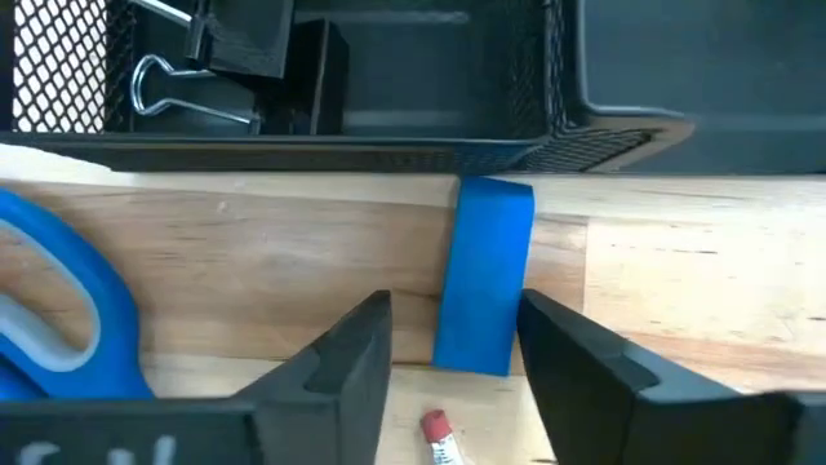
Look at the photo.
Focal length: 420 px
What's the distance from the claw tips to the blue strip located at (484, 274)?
Roughly 1.1 cm.
